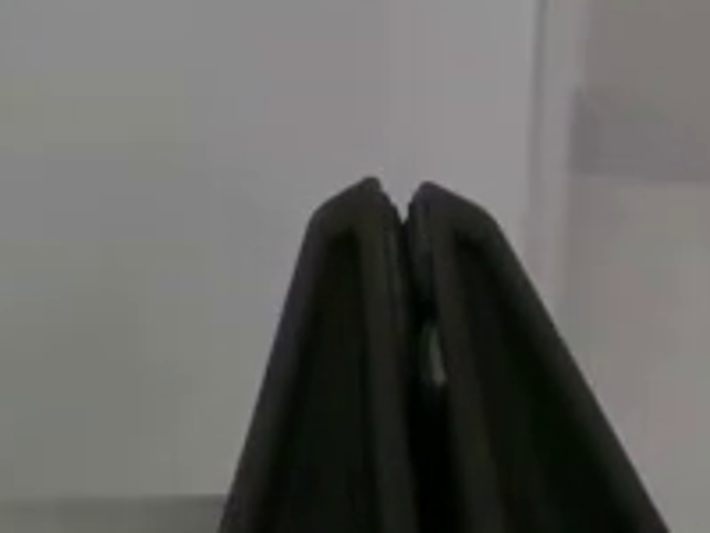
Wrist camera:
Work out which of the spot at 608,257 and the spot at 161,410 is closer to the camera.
The spot at 161,410
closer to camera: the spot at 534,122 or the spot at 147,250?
The spot at 534,122
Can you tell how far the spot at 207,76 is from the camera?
~649 mm
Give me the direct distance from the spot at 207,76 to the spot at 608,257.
~531 mm
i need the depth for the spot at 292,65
~633 mm
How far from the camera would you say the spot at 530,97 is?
~617 mm
